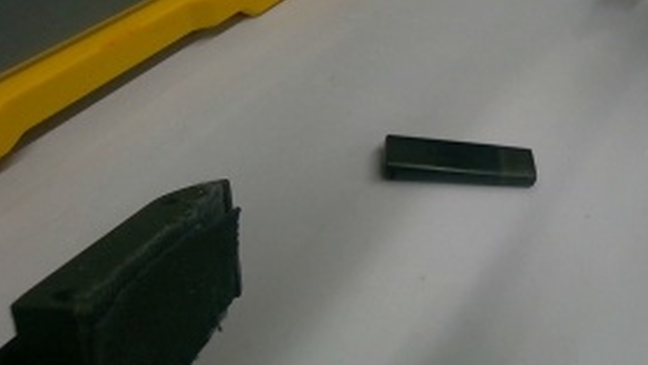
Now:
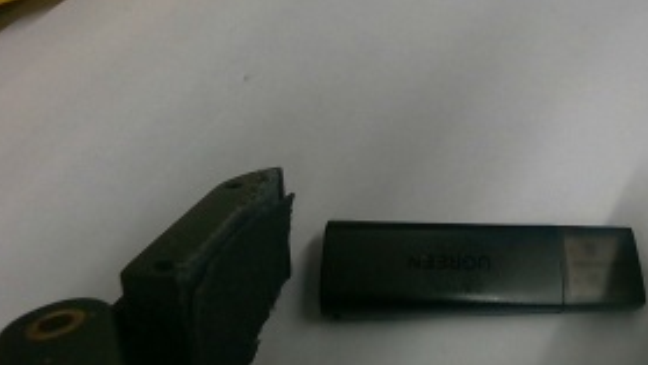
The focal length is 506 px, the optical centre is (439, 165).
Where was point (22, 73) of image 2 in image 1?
[207, 64]
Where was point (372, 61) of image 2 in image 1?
[400, 75]
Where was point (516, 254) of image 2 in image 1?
[478, 155]
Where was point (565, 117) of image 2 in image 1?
[500, 108]
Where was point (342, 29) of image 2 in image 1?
[382, 58]
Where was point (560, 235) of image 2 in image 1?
[498, 150]
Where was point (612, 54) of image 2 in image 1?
[525, 82]
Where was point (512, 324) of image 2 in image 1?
[475, 191]
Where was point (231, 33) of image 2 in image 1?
[321, 55]
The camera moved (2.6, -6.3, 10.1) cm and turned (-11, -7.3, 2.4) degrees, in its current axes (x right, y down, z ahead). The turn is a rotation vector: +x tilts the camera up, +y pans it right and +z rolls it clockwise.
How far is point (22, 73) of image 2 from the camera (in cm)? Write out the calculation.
Match in image 1: (207, 64)
Lens distortion: small
With the camera's turn undone = (207, 64) rotated by (11, 7.3, -2.4) degrees = (265, -26)
Disparity in x = 265 - 22 = 243 px
Pixels from centre = 265 - 439 = -174 px
Depth = (focal length * move right - pixels from centre * move ahead) / disparity = (506 * 2.6 - (-174) * 10.1) / 243 = (1315.6 - (-1757.4)) / 243 = 3073 / 243 = 12.6 cm
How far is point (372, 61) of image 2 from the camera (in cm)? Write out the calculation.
Match in image 1: (400, 75)
Lens distortion: small
With the camera's turn undone = (400, 75) rotated by (11, 7.3, -2.4) degrees = (458, -29)
Disparity in y = -29 - 61 = -90 px
Pixels from centre = -29 - 165 = -194 px
Depth = (focal length * move down - pixels from centre * move ahead) / disparity = (506 * (-6.3) - (-194) * 10.1) / (-90) = (-3187.8 - (-1959.4)) / (-90) = -1228.4 / (-90) = 13.6 cm
